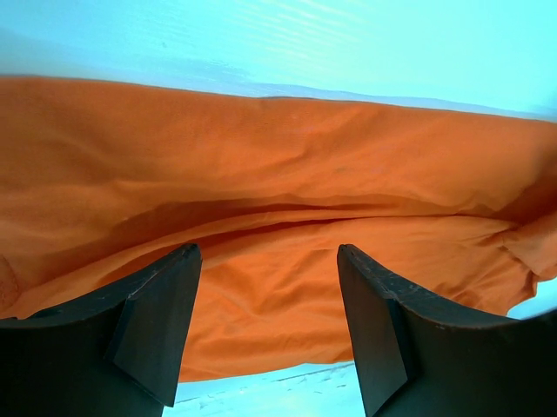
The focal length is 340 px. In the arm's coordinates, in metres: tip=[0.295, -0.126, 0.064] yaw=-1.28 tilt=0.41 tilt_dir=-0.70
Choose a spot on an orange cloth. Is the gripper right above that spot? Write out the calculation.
Orange cloth: at (120, 173)
Where the gripper would land: (237, 188)
Offset right in the image ≈ -0.055 m
Offset up in the image ≈ 0.023 m
Image right, in the arm's axes = (cos(yaw), sin(yaw)) = (cos(-1.28), sin(-1.28)) = (0.287, -0.958)
Image up, in the arm's axes = (-sin(yaw), cos(yaw)) = (0.958, 0.287)
Move = offset right · image right + offset up · image up = -0.055 · (0.287, -0.958) + 0.023 · (0.958, 0.287) = (0.006, 0.059) m
New position = tip + move = (0.295, -0.126) + (0.006, 0.059) = (0.301, -0.067) m
Distance to move = √(0.006² + 0.059²) = 0.059 m
Lined up (within 0.02 m)? 0.059 ≥ 0.02, so no
